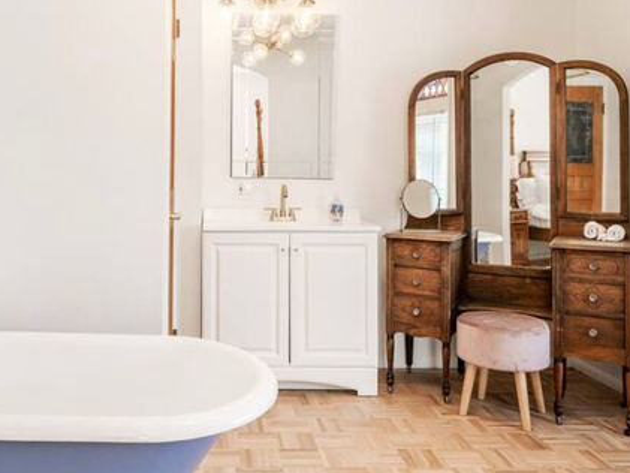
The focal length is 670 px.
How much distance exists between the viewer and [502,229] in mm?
3818

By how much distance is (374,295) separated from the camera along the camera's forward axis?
3.67m

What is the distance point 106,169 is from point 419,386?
2.25m

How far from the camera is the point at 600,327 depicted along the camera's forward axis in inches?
133

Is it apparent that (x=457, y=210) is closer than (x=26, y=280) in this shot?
No

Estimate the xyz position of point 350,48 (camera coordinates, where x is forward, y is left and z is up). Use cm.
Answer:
(398, -20, 114)

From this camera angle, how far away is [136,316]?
2.52m

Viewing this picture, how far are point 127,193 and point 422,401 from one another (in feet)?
6.52

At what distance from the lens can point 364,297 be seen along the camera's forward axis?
366 centimetres

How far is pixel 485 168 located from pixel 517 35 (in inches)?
36.7

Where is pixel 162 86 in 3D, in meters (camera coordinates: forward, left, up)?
(2.43, 0.58, 0.57)

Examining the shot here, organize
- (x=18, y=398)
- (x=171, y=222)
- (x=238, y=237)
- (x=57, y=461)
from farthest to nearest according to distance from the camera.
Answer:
(x=238, y=237), (x=171, y=222), (x=18, y=398), (x=57, y=461)

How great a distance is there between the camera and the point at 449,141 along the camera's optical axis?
3.89 m

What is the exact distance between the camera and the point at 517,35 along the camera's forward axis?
163 inches

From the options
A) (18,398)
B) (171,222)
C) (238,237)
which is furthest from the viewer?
(238,237)

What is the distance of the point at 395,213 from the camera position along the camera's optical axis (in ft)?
13.5

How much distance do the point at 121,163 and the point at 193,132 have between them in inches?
50.2

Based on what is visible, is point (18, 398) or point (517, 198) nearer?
point (18, 398)

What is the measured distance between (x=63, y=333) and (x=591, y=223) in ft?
8.50

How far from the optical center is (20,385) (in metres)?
2.13

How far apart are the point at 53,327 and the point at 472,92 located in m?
2.61

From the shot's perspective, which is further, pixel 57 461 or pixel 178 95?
pixel 178 95

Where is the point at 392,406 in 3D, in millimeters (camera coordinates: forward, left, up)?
(3551, -367, -838)
